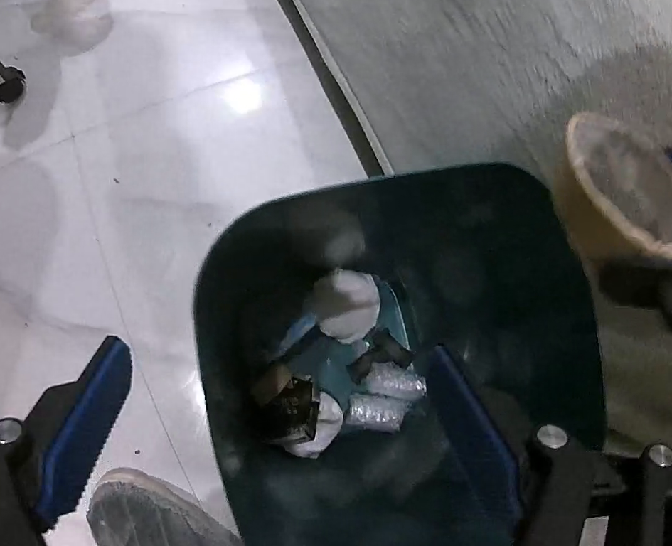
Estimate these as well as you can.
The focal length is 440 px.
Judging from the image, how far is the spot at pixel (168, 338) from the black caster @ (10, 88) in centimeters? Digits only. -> 39.4
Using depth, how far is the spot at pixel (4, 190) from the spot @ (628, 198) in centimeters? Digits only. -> 59.8
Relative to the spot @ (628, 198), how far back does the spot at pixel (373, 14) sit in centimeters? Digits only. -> 19.2
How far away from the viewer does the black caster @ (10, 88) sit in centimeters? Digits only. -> 41.6
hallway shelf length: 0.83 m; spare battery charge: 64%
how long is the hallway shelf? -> 0.83 m
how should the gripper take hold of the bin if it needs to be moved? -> pinch the rim and keep it upright
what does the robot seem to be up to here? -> probably putting trash in a bin or moving the bin
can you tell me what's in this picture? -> a gripper with blue-padded fingers is over a dark bin holding some crumpled white and clear plastic-looking trash, on a shiny pale tiled floor with the tip of a grey shoe nearby.
